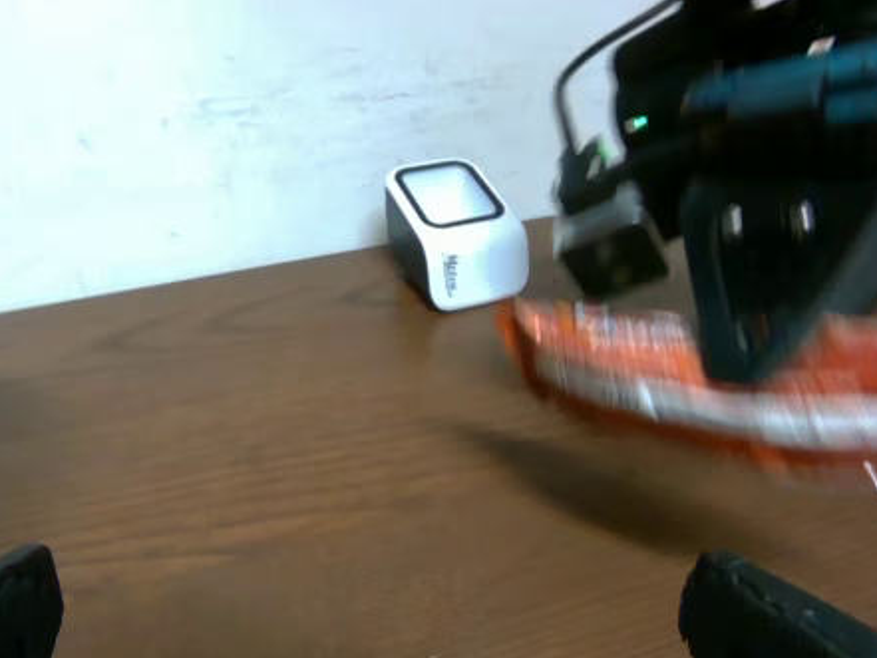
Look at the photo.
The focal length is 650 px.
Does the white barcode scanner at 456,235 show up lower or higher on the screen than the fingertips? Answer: In the picture, the white barcode scanner at 456,235 appears higher than the fingertips.
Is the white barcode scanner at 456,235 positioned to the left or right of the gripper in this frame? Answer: Right, as far as I can tell.
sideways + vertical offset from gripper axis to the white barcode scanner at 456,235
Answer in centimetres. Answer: Move the gripper 6.8 cm right and 6.3 cm down.
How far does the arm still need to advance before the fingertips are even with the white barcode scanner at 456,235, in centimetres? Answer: 41.3 cm.
